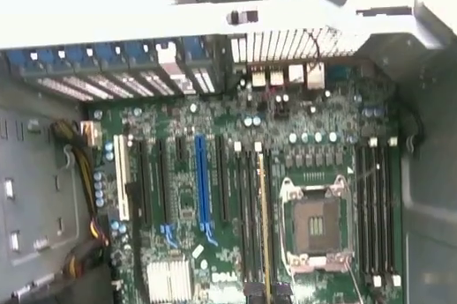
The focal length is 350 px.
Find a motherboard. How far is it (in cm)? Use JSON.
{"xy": [320, 178], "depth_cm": 36.5}
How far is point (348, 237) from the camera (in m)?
0.368
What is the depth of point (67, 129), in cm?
29.6
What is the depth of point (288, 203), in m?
0.366
